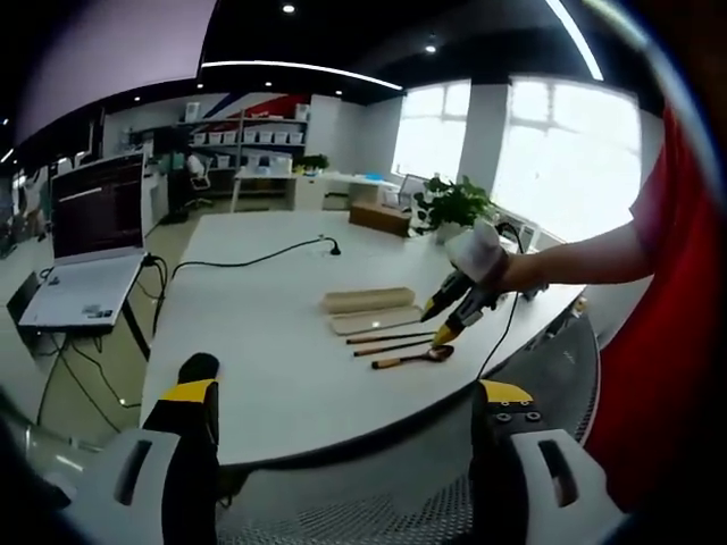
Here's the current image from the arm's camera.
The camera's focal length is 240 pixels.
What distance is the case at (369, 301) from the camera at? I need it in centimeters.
58.0 cm
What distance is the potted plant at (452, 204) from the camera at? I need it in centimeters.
107.3 cm
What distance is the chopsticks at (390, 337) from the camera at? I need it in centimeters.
49.9 cm
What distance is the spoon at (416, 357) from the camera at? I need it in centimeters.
45.1 cm
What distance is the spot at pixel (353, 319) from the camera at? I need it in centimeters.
53.7 cm
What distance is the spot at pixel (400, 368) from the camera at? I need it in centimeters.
42.7 cm
